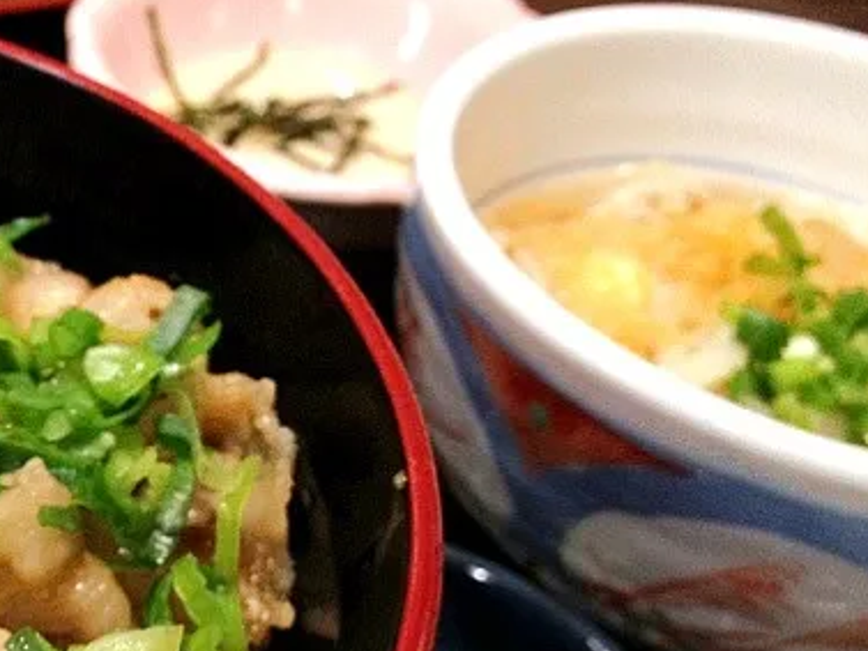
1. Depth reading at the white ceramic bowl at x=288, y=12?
Relative to the camera, the white ceramic bowl at x=288, y=12 sits at a depth of 463 millimetres.
